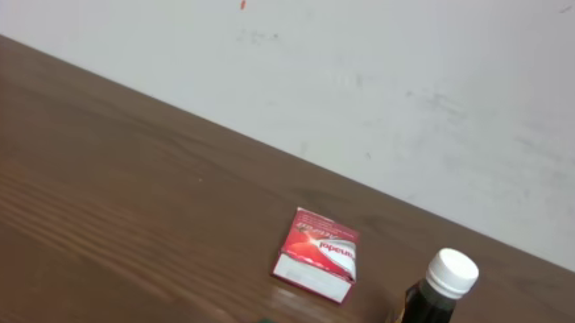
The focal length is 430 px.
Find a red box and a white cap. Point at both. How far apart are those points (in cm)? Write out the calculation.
Red box: at (314, 265), depth ~ 36.6 cm
White cap: at (453, 269), depth ~ 27.7 cm
Gap in the image plane ~ 8.4 cm
Depth gap = 36.6 - 27.7 = 8.9 cm
Straight-line distance = sqrt(gap in the image plane**2 + depth gap**2) = sqrt(8.4**2 + 8.9**2) = 12.2 cm
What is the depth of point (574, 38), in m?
0.471
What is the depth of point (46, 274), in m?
0.303
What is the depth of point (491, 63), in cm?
50.0
